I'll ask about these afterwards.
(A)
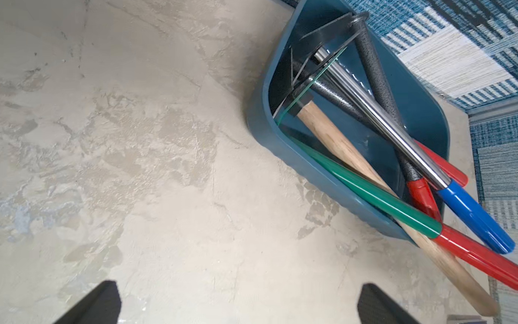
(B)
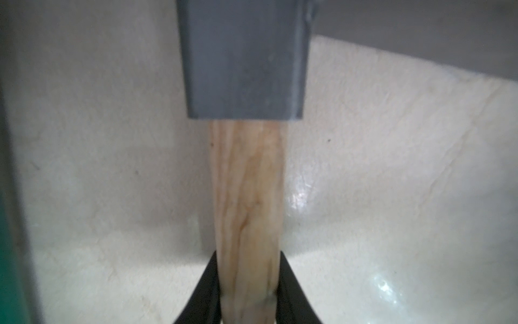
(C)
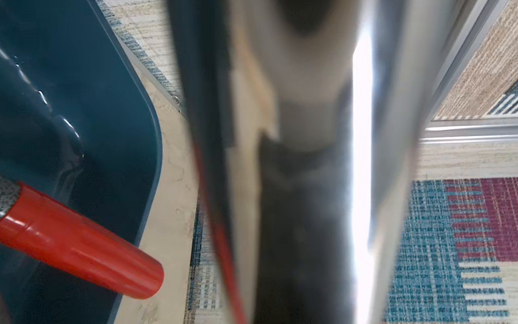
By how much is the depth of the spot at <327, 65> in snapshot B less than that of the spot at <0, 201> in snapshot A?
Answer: 5.1in
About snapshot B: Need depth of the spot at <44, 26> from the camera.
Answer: approx. 2.6in
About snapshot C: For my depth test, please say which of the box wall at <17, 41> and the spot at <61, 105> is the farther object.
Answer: the spot at <61, 105>
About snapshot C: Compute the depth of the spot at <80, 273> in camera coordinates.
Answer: approx. 7.9in
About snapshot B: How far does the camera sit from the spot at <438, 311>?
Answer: approx. 4.5in
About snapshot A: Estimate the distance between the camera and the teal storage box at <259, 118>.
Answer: approx. 11.4in
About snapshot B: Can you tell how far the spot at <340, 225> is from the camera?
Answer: approx. 3.7in
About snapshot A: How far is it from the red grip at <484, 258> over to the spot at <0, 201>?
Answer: approx. 20.0in
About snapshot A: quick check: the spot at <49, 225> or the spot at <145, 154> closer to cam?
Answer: the spot at <49, 225>
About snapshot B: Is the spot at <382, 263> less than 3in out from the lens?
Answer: no
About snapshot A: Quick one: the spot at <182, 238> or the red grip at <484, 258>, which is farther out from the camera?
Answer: the red grip at <484, 258>
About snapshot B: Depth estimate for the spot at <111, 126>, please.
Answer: approx. 3.0in
